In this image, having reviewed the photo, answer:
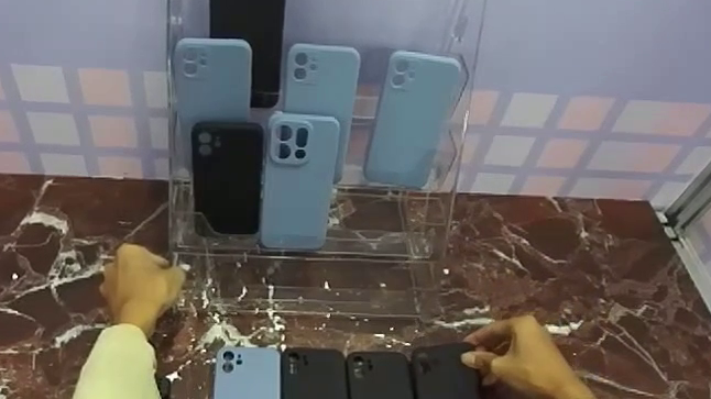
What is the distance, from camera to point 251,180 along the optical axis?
0.626 meters

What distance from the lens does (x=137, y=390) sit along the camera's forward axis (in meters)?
0.422

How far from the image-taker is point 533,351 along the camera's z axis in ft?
1.947

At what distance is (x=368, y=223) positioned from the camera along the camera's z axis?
2.709 ft

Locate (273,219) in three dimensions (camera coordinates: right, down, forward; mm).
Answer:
(-94, 22, 651)

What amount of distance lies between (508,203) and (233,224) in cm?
45.1

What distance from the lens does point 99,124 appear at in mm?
740

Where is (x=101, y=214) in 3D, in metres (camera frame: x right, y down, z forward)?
(-0.347, 0.019, 0.757)

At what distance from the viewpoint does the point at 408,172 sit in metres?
0.663

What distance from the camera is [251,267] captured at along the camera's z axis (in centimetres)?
73.7

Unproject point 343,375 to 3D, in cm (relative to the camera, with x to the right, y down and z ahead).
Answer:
(-1.3, 20.1, 64.7)

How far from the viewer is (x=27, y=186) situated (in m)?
0.767

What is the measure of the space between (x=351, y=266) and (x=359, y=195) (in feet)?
0.436

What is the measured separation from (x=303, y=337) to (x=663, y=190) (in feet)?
2.027

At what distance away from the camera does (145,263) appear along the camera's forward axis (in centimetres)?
54.4

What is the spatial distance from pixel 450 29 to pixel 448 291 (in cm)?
32.1
